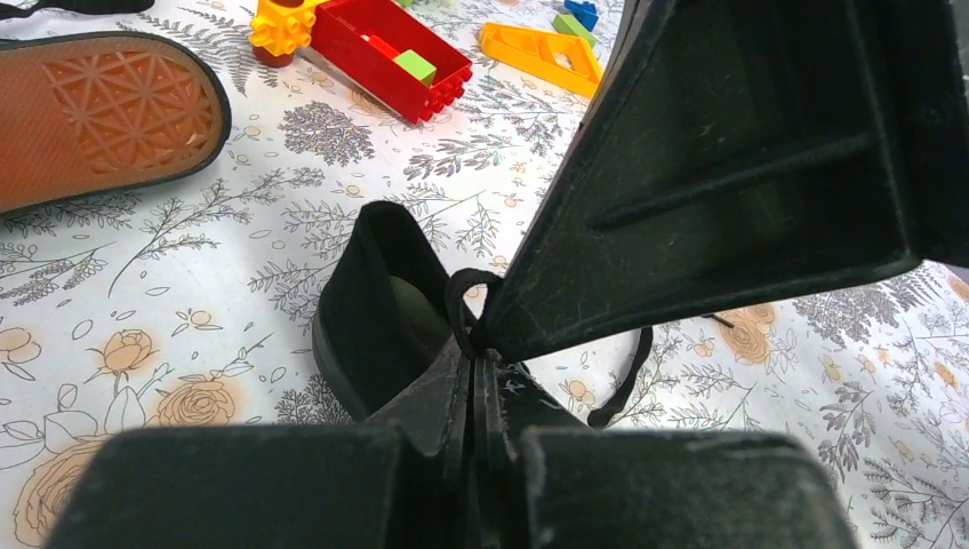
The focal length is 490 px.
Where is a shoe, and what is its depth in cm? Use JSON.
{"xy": [115, 117], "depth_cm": 21.3}
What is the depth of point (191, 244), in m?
0.241
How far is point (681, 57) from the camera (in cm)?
9.0
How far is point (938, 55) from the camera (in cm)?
6.9
